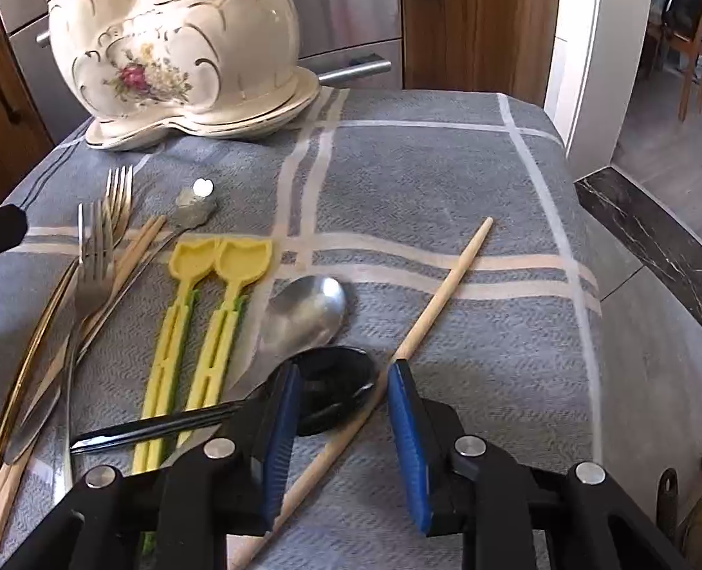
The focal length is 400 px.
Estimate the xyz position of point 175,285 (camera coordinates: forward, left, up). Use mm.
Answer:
(167, 79, -1)

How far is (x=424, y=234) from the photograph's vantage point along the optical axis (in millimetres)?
171

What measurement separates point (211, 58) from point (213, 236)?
96mm

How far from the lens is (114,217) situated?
7.92 inches

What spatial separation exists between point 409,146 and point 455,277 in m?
0.098

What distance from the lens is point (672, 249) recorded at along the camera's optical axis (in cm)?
78.9

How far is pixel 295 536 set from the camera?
0.101m

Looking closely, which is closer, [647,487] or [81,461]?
[81,461]

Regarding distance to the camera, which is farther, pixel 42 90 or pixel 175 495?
pixel 42 90

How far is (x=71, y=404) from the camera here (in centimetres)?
13.0

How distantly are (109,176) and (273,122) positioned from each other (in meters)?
0.121

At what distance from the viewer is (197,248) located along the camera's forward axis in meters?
0.173

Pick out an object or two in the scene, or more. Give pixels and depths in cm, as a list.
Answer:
- black spoon [330,387]: 11.9 cm
- wooden chopstick [414,336]: 14.0 cm

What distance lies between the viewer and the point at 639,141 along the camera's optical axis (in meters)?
1.105

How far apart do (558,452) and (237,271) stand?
14.2 cm

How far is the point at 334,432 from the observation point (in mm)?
121

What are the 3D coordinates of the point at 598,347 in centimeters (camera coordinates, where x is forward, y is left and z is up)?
(13.2, -9.7, -2.5)

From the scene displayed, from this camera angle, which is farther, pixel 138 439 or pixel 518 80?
pixel 518 80
